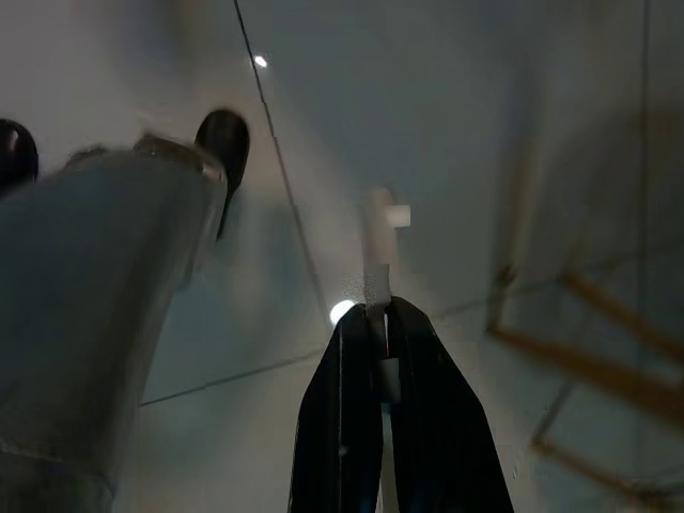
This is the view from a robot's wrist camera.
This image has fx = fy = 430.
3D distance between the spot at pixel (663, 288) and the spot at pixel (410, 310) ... 99.8 cm
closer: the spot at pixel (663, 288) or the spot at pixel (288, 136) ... the spot at pixel (288, 136)
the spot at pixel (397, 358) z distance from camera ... 8.5 cm
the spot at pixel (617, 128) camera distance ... 83.6 cm
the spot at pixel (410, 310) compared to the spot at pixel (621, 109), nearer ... the spot at pixel (410, 310)
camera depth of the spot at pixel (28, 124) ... 54.2 cm
